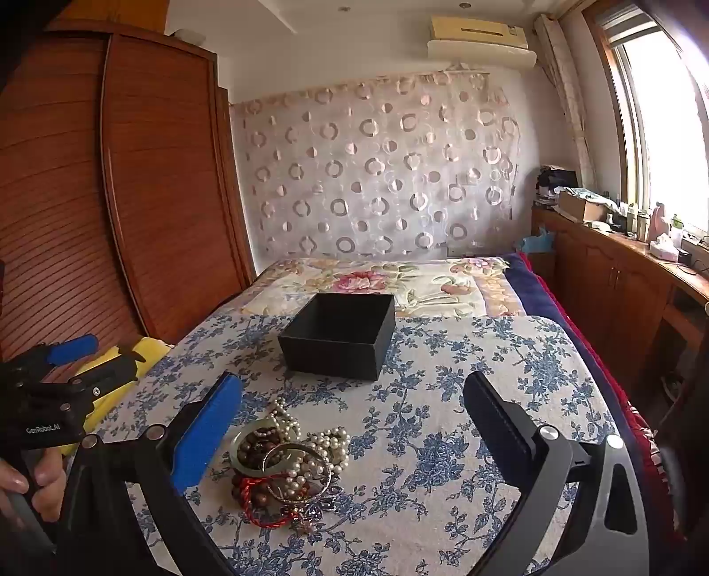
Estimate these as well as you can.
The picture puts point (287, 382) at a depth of 34 centimeters.
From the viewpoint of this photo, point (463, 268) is 134 centimeters away.
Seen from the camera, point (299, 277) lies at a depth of 144 centimeters.
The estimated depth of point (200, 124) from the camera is 100 centimeters.
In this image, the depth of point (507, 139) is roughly 162 centimeters.
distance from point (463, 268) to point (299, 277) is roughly 87 centimeters
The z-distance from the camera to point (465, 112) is 160 centimeters.
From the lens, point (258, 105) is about 183 centimeters away.
